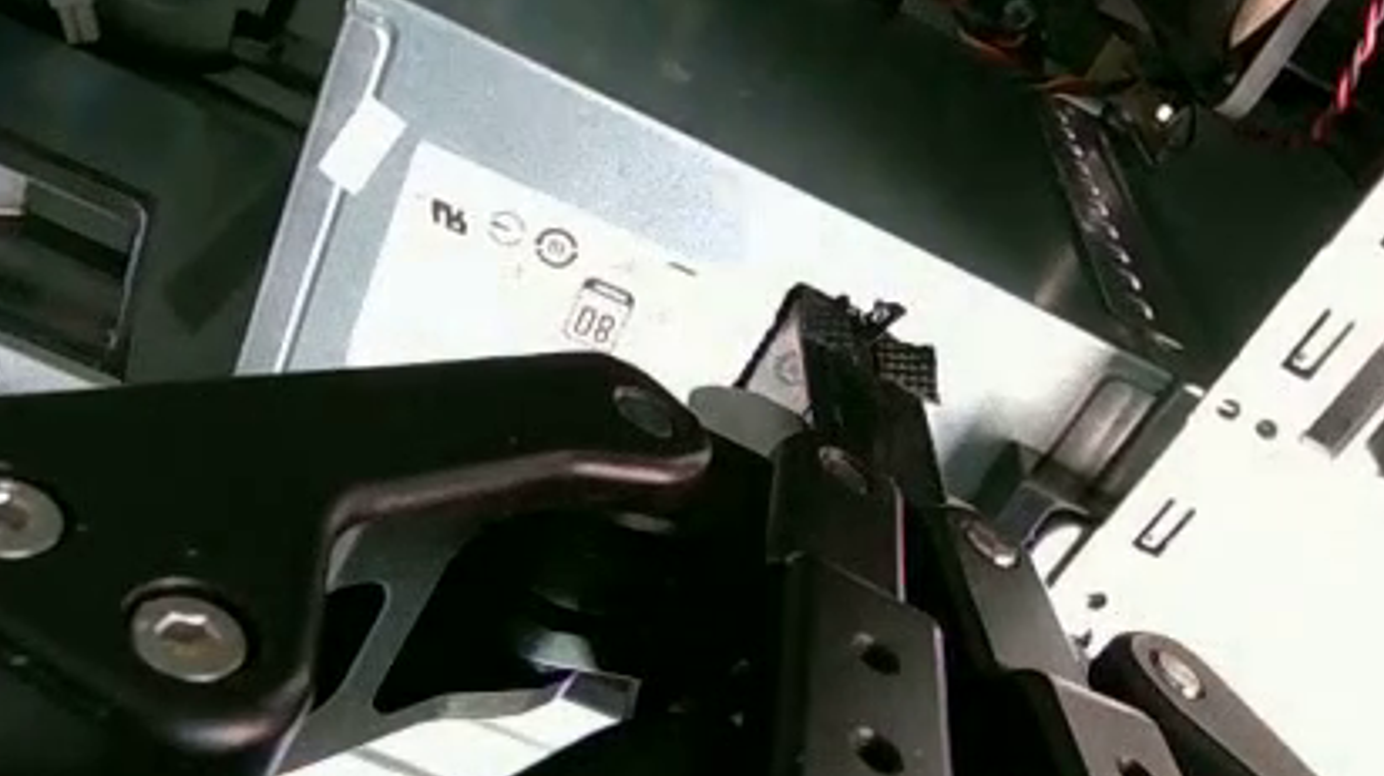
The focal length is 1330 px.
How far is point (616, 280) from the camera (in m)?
0.211
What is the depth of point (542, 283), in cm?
21.2
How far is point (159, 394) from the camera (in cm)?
8.8
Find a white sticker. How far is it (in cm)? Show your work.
Position in the image: (374, 125)
Edges: (334, 184), (389, 107)
Span in the image = sqrt((389 - 334)**2 + (184 - 107)**2) = 95 px
Real span ~ 1.5 cm
Depth = focal length * real span / span in the image = 1330 * 1.5 / 95 = 21.0 cm
